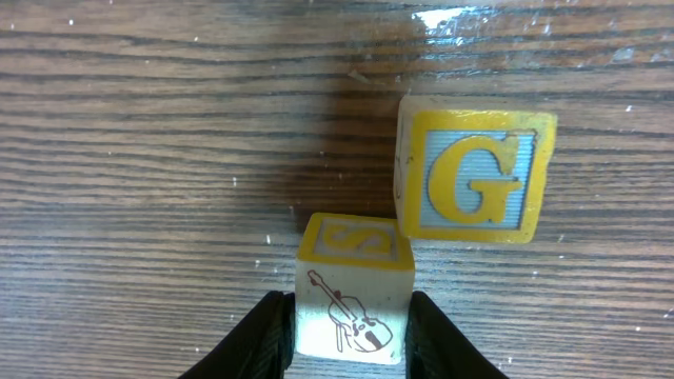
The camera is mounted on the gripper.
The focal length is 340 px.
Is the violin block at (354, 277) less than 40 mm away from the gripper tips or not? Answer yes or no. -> yes
